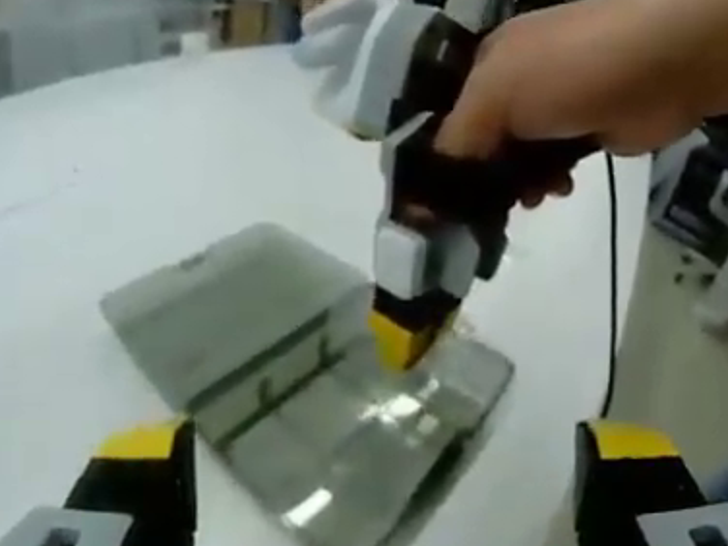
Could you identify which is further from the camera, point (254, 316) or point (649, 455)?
point (254, 316)

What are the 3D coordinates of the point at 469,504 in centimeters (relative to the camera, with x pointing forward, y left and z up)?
(21.5, -6.2, -14.1)

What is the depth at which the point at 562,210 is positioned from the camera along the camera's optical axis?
545 millimetres

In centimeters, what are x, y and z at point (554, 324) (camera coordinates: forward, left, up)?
(35.4, -17.7, -5.0)

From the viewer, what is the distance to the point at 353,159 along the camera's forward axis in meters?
0.55

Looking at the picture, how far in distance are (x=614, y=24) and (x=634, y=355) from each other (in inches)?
68.98

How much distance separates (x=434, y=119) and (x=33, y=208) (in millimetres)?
451

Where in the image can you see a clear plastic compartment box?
(322, 384)

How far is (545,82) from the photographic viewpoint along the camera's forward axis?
11.6 centimetres

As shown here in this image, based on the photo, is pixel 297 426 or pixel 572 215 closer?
pixel 297 426

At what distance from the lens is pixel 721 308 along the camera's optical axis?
1.57m

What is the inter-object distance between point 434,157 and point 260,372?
15.5cm

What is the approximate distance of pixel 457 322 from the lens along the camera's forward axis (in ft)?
1.11

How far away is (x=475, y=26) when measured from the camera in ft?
4.87

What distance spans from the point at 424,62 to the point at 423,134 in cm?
3.1

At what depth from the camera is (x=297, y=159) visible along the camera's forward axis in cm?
52.5

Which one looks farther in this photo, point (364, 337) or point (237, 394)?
point (364, 337)

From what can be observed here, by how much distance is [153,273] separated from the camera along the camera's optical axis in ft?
0.91
